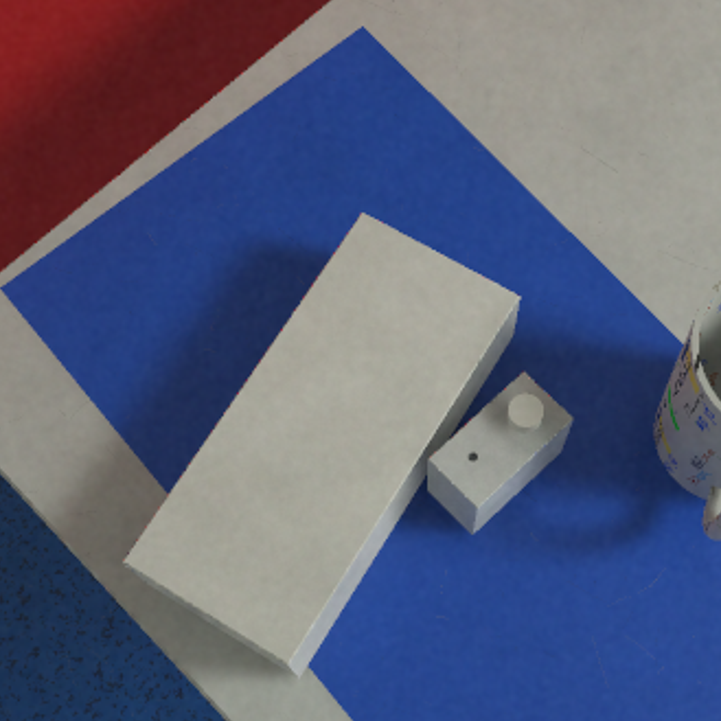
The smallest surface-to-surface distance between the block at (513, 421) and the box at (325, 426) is 4mm.
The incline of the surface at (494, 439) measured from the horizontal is 0°.
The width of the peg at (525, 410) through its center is 17mm.
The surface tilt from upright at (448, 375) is 90°.
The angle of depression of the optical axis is 67°.
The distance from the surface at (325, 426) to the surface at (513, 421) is 89mm.
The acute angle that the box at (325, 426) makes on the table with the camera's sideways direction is 58°.
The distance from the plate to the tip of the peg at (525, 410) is 9mm.
